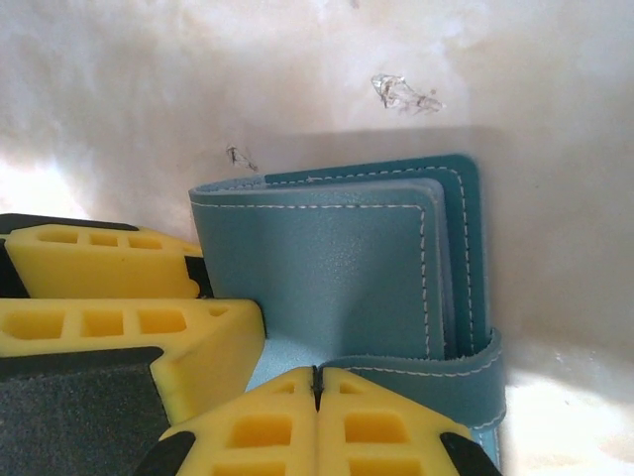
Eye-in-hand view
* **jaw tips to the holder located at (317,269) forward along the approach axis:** 1.2 centimeters
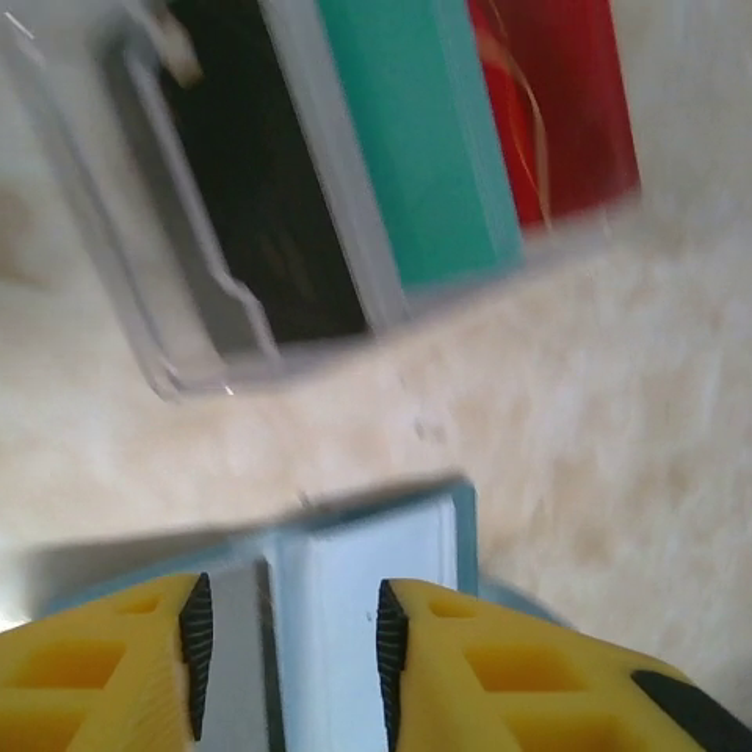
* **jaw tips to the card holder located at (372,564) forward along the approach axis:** 9.4 centimeters
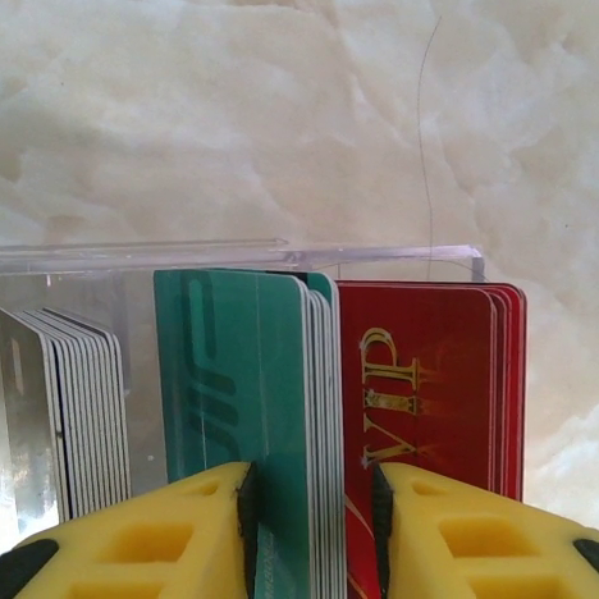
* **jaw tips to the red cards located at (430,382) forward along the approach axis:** 1.0 centimeters
